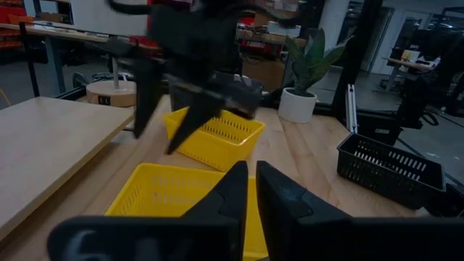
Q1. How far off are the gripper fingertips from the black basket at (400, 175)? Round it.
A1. About 36 centimetres.

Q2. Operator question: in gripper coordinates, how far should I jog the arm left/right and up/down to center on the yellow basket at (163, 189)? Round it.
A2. Left: 10 centimetres, then down: 11 centimetres.

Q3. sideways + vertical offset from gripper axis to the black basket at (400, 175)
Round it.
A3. Right: 25 centimetres, then down: 13 centimetres.

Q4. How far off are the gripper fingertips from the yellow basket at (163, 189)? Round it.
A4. About 21 centimetres.

